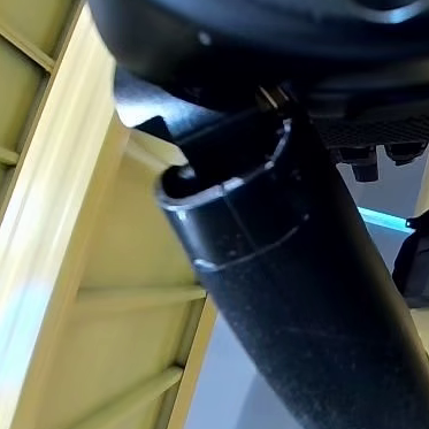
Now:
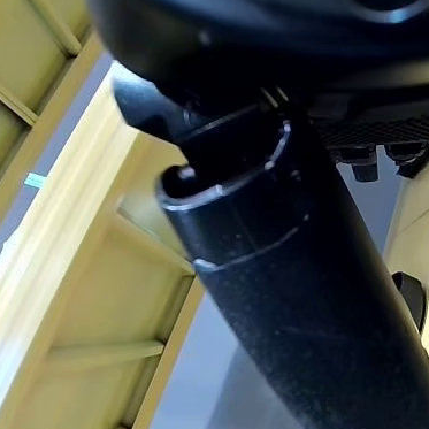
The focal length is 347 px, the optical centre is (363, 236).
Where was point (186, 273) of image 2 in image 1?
hidden
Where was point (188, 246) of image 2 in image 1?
on the gripper
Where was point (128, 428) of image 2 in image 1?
[182, 366]
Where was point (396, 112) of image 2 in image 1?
on the gripper
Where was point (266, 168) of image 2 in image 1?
on the gripper
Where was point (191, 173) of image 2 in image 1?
on the gripper
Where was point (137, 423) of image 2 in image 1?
[188, 363]
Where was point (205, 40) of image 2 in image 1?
on the gripper
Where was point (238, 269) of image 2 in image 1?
on the gripper
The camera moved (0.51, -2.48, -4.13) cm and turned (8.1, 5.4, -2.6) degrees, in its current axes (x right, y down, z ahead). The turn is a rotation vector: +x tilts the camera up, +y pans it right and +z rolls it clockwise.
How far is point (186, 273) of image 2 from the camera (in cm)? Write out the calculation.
Match in image 1: hidden, so can't triangulate
Estimated depth ~ 64.5 cm
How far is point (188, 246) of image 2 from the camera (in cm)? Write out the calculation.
Match in image 1: it moves with the camera, so can't triangulate
Estimated depth ~ 6.8 cm
